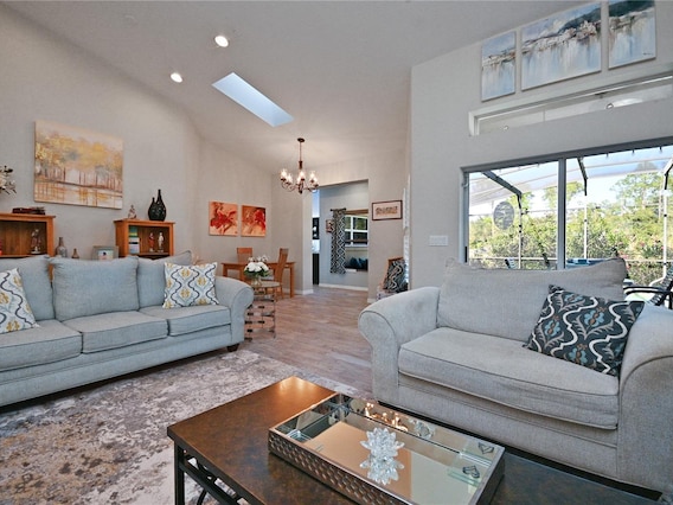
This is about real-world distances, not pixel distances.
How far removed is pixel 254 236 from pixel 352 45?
4.91 metres

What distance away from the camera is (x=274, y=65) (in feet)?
13.7

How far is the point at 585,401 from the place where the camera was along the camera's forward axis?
1.41 meters

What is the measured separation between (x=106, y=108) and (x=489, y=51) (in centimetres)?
500

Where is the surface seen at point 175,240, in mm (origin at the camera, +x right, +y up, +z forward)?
(-2755, 211, 5459)

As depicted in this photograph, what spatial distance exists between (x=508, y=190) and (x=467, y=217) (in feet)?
1.61

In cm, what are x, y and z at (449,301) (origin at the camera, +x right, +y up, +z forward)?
(80, -35, 238)

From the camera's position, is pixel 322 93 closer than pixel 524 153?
No

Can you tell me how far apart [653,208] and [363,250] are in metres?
6.23

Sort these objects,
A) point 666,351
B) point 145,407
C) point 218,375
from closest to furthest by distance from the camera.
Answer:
point 666,351 < point 145,407 < point 218,375

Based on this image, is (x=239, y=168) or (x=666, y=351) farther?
(x=239, y=168)

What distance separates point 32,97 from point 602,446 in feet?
20.1

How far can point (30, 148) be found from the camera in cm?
387

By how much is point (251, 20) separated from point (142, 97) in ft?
8.34

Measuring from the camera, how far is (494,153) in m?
3.49

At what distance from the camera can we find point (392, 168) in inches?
251

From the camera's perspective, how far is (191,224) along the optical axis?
19.4 ft

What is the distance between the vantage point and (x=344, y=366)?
2933 millimetres

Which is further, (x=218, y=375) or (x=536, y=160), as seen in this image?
(x=536, y=160)

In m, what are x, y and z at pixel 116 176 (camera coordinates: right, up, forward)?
(-3.23, 1.12, 4.64)

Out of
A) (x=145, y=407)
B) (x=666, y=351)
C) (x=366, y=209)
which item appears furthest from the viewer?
(x=366, y=209)

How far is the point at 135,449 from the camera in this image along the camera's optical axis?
5.49ft

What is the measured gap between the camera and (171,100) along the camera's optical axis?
531 cm
